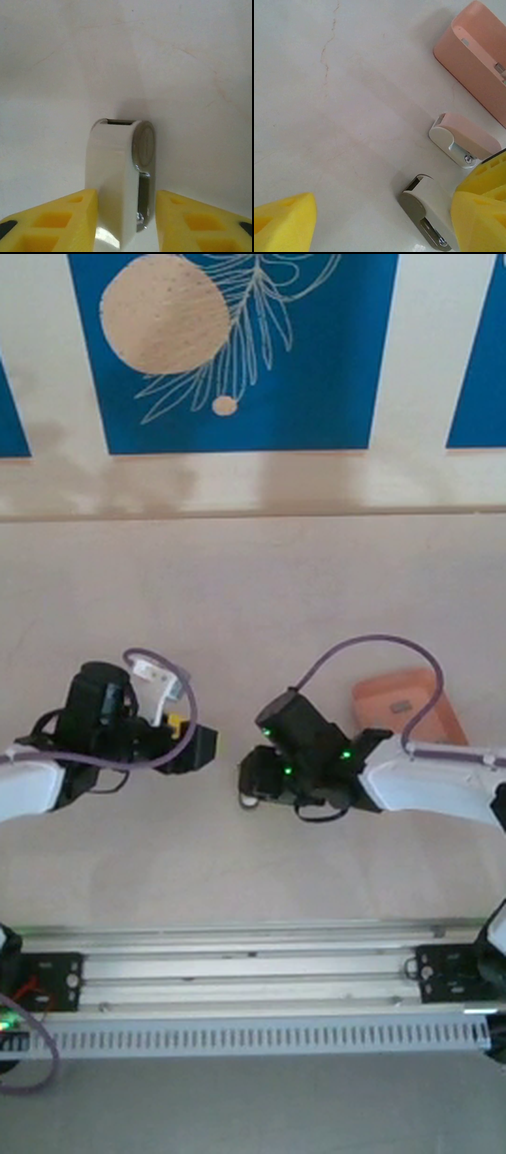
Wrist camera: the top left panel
Taken left-right from the claw, the stapler at pixel x=117, y=168 is located 4 millimeters to the left.
As shown by the wrist cam, the gripper reaches the stapler at pixel x=117, y=168 in aim by moving up.
